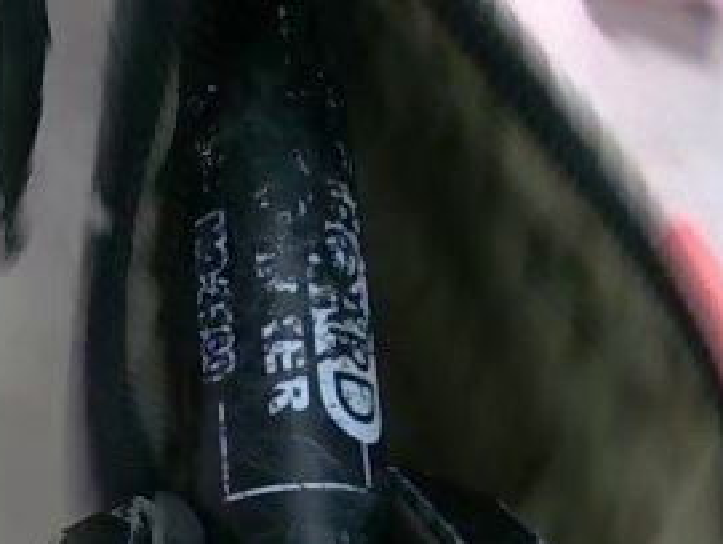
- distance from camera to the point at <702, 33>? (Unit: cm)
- 49.9 centimeters.
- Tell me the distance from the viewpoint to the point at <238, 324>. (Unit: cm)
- 10.2 centimeters.
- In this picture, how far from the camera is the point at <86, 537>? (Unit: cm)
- 8.2 centimeters.
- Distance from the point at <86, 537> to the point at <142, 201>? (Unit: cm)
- 4.4 centimeters.
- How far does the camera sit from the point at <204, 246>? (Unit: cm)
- 10.8 centimeters.
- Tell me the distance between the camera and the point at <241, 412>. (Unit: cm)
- 9.6 centimeters.
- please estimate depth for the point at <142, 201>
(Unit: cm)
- 11.5 centimeters.
